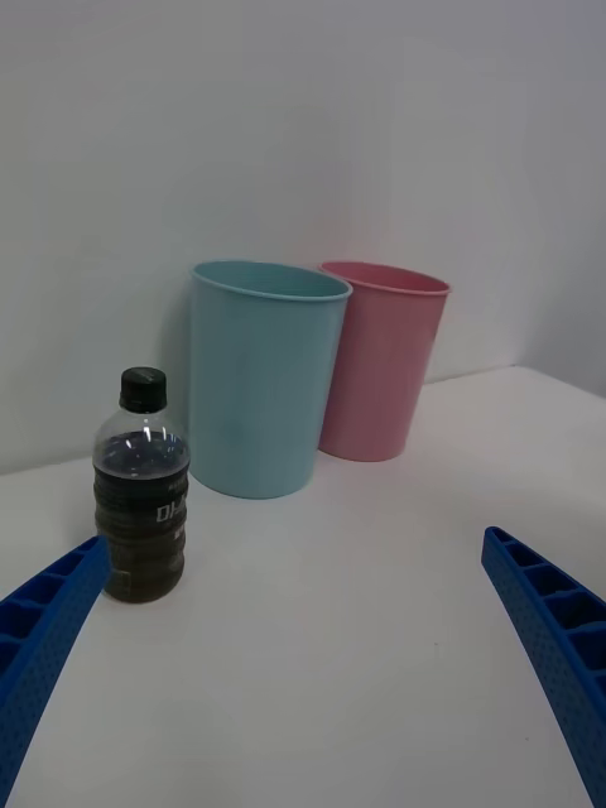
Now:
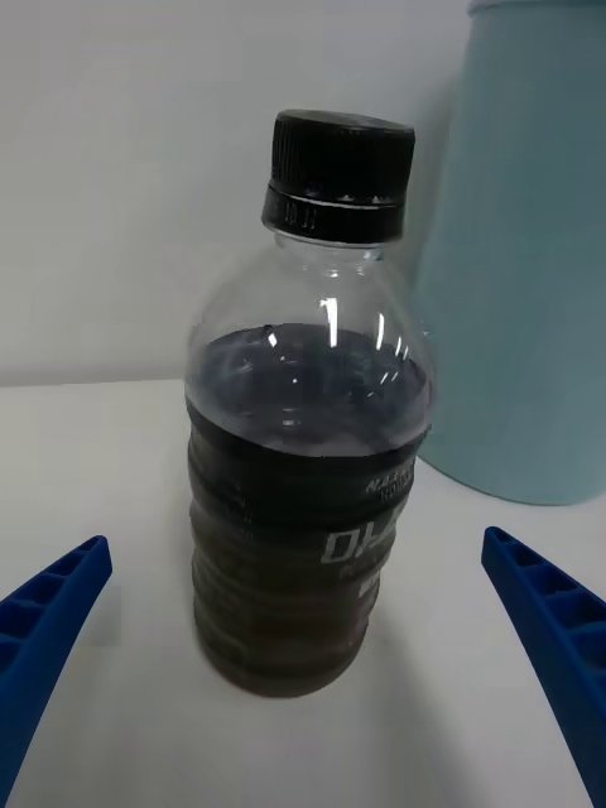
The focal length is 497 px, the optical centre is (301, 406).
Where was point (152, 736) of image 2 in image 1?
[92, 626]
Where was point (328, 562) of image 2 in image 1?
[159, 521]
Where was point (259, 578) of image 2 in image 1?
[133, 534]
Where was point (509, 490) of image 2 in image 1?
[253, 492]
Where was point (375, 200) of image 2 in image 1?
[155, 398]
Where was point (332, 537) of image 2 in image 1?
[159, 509]
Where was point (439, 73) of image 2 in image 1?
[183, 281]
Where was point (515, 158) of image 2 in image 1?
[217, 342]
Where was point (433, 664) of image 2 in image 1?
[218, 572]
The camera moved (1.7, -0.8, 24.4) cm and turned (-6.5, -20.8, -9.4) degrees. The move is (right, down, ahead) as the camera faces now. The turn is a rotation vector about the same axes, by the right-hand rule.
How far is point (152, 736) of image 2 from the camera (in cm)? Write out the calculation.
In image 1: (92, 626)
Lens distortion: small
With the camera's turn undone = (92, 626) rotated by (6.5, 20.8, 9.4) degrees = (263, 528)
Disparity in y = 528 - 736 = -208 px
Pixels from centre = 528 - 406 = 122 px
Depth = (focal length * move down - pixels from centre * move ahead) / disparity = (497 * (-0.8) - 122 * 24.4) / (-208) = (-397.6 - 2976.8) / (-208) = -3374.4 / (-208) = 16.2 cm
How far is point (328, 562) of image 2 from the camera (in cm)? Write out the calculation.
In image 1: (159, 521)
Lens distortion: small
With the camera's turn undone = (159, 521) rotated by (6.5, 20.8, 9.4) degrees = (332, 450)
Disparity in y = 450 - 562 = -112 px
Pixels from centre = 450 - 406 = 44 px
Depth = (focal length * move down - pixels from centre * move ahead) / disparity = (497 * (-0.8) - 44 * 24.4) / (-112) = (-397.6 - 1073.6) / (-112) = -1471.2 / (-112) = 13.1 cm
